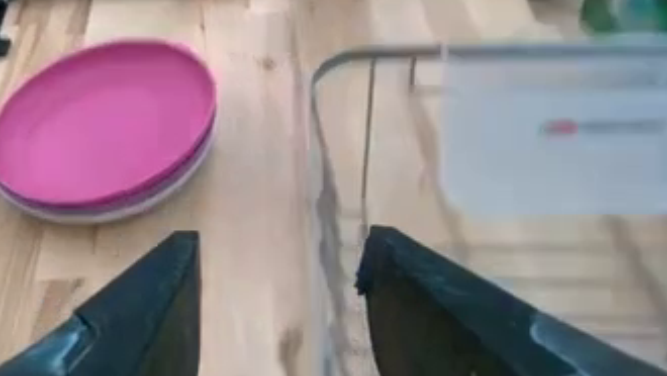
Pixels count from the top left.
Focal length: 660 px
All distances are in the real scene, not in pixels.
1. Length of the straight line joining the spot at <257, 164> and the spot at <201, 217>?
around 7.0 cm
2. Distance of the spot at <211, 45> from the lens?
around 64.3 cm
3. Compute the norm of the vector from the spot at <506, 33> to the spot at <45, 265>.
around 47.5 cm
4. I need to know if the spot at <506, 21> is closer than 200 cm to the camera. (yes/no)
yes
5. How far from the camera would you say the spot at <257, 164> is?
around 54.3 cm
6. Judging from the image, how far is the spot at <506, 21> from the spot at <595, 100>?
around 31.2 cm
7. Give me the range from the camera to the spot at <45, 265>.
around 46.8 cm
8. Is the spot at <201, 217> less than 30 cm out from the lens? (yes/no)
no
